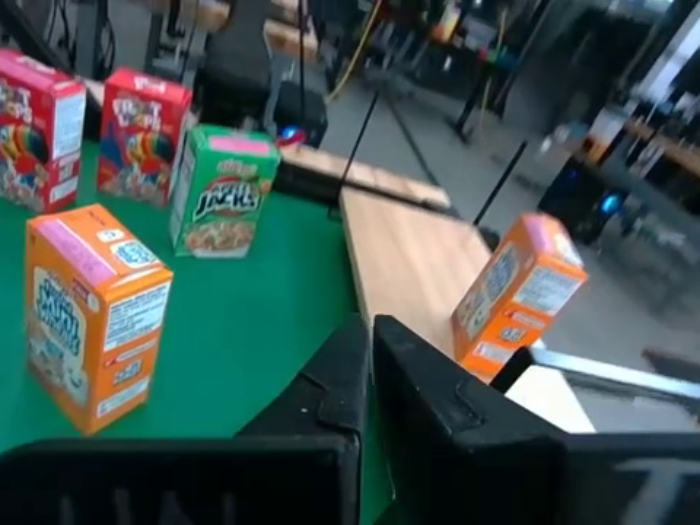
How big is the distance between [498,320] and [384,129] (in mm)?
3701

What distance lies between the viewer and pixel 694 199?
2937 millimetres

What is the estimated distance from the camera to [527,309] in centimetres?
36.7

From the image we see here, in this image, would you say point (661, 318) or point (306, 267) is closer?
point (306, 267)

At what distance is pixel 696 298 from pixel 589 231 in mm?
717

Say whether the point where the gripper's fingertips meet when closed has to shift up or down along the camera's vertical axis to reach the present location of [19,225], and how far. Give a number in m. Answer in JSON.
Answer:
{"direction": "up", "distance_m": 0.051}

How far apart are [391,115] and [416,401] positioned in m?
4.44

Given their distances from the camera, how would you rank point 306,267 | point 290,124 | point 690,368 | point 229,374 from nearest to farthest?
point 229,374
point 306,267
point 290,124
point 690,368

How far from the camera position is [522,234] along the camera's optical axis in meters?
0.39

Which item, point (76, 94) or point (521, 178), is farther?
point (521, 178)

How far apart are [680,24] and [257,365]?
4929mm

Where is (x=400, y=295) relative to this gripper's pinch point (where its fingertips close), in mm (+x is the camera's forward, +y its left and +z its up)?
(352, -41, -13)

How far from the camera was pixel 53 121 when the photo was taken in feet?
1.23

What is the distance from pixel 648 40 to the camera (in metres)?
4.21

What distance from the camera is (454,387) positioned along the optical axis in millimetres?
72

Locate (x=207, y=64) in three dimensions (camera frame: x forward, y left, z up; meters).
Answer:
(0.514, 0.156, 0.217)

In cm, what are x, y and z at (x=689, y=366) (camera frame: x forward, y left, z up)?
(241.5, -168.3, -51.8)

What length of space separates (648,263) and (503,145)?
207.4 cm

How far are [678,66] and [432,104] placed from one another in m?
2.00

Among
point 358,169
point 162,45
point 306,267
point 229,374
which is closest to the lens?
point 229,374

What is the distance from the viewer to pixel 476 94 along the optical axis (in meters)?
4.58

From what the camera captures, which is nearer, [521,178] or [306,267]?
[306,267]

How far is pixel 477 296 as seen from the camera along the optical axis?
1.384ft

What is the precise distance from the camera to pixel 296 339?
424mm

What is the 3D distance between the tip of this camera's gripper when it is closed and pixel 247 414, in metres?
0.26

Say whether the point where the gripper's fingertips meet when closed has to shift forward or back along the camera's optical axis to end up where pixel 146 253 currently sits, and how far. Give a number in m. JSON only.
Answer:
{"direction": "forward", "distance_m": 0.144}

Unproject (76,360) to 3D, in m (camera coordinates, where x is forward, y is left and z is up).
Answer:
(0.259, 0.152, -0.055)
